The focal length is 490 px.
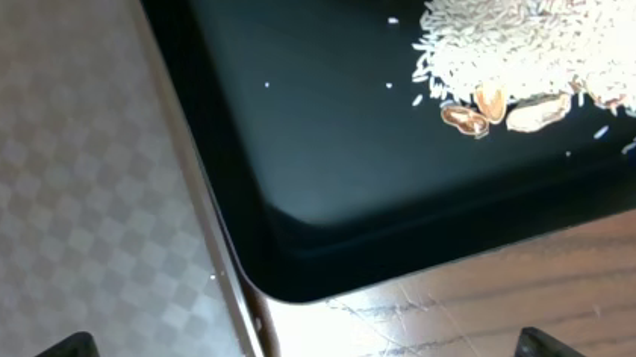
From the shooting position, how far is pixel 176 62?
0.708 feet

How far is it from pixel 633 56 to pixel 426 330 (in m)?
0.155

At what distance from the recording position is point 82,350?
0.308 feet

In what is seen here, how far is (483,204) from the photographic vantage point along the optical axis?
0.764 ft

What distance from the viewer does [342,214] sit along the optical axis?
239 mm

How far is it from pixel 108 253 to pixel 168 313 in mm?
45

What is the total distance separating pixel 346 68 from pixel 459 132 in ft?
0.196

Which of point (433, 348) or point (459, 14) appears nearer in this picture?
point (459, 14)

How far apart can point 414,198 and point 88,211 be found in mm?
164

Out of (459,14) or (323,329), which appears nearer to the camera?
(459,14)

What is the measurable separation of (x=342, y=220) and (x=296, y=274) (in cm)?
3.5

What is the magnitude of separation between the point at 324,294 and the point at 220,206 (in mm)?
57

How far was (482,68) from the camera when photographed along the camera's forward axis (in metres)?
0.222

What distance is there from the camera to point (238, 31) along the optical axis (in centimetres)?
22.8

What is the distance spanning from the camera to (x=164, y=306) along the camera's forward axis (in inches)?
9.98

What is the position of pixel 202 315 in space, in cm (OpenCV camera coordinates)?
(-6.1, 7.2, 25.3)

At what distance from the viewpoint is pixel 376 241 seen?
0.774 ft

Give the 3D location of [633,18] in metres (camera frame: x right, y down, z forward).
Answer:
(0.133, -0.067, 0.213)

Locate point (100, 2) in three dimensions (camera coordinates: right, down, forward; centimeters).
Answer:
(-10.3, -8.3, 23.0)

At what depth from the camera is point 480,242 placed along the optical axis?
0.677ft

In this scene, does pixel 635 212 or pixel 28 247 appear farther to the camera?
pixel 28 247
